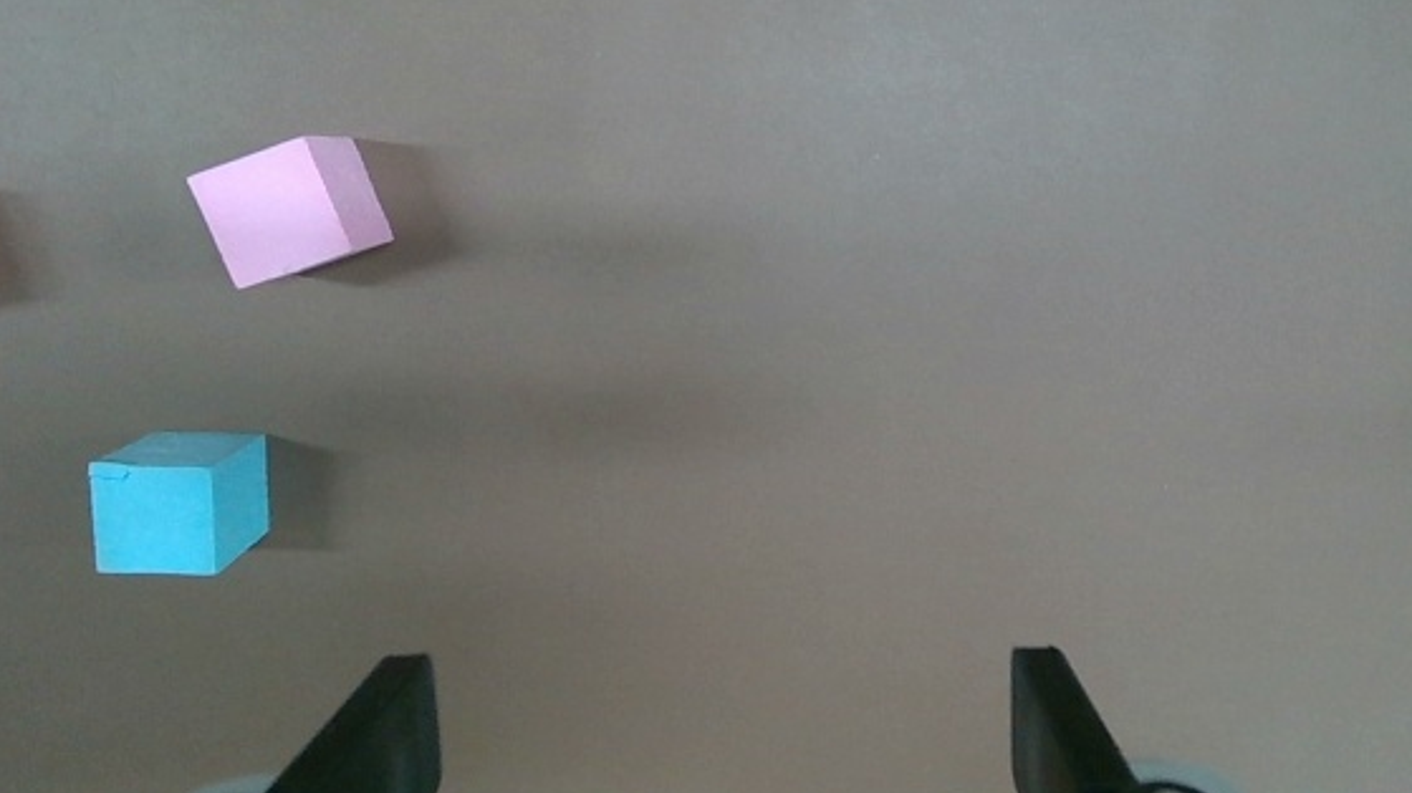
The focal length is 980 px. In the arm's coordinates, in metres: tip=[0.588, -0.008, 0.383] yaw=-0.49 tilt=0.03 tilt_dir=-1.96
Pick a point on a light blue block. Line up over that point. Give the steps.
Light blue block: pixel (175, 498)
Spot straight below the gripper: (763, 311)
Gap right in the image ≈ -0.300 m
Gap up in the image ≈ -0.084 m
Image right, in the arm's axes = (cos(yaw), sin(yaw)) = (cos(-0.49), sin(-0.49)) = (0.882, -0.471)
Image up, in the arm's axes = (-sin(yaw), cos(yaw)) = (0.471, 0.882)
Move = gap right * image right + gap up * image up = -0.300 * (0.882, -0.471) + (-0.084) * (0.471, 0.882) = (-0.304, 0.067) m
Goal = tip + move = (0.588, -0.008) + (-0.304, 0.067) = (0.284, 0.059) m
Distance to move = sqrt((-0.304)^2 + 0.067^2) = 0.311 m
Lined up to begin with (within 0.02 m)? 0.311 >= 0.02, so no
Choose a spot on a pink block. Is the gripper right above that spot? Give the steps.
Pink block: pixel (289, 208)
Spot straight below the gripper: (763, 311)
Gap right in the image ≈ -0.228 m
Gap up in the image ≈ 0.063 m
Image right, in the arm's axes = (cos(yaw), sin(yaw)) = (cos(-0.49), sin(-0.49)) = (0.882, -0.471)
Image up, in the arm's axes = (-sin(yaw), cos(yaw)) = (0.471, 0.882)
Move = gap right * image right + gap up * image up = -0.228 * (0.882, -0.471) + 0.063 * (0.471, 0.882) = (-0.171, 0.163) m
Goal = tip + move = (0.588, -0.008) + (-0.171, 0.163) = (0.417, 0.155) m
Distance to move = sqrt((-0.171)^2 + 0.163^2) = 0.236 m
Lined up (within 0.02 m)? 0.236 >= 0.02, so no
